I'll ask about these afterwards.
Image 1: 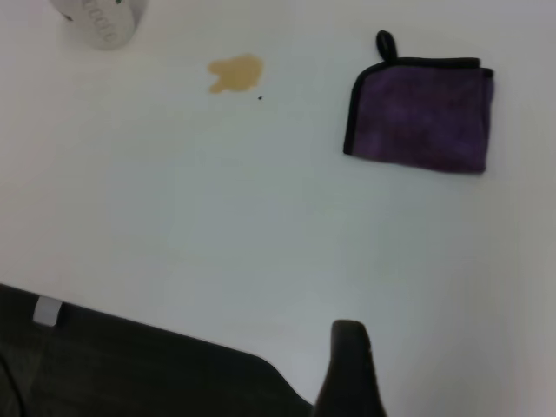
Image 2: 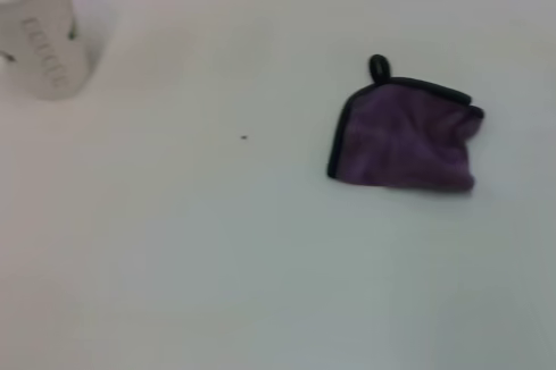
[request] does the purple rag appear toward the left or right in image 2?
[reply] right
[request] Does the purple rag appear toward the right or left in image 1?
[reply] right
